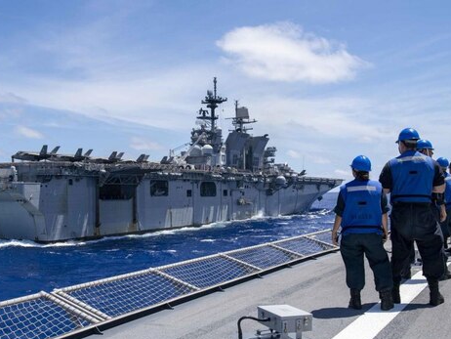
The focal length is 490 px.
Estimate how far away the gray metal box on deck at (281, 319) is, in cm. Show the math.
Edges: (257, 317), (312, 317)
Actual size ≈ 38.4 cm
Size in the image = 312 − 257 = 55 px
Distance from the camera = focal length × actual size ÷ size in the image = 490 × 38.4 ÷ 55 = 342.1 cm
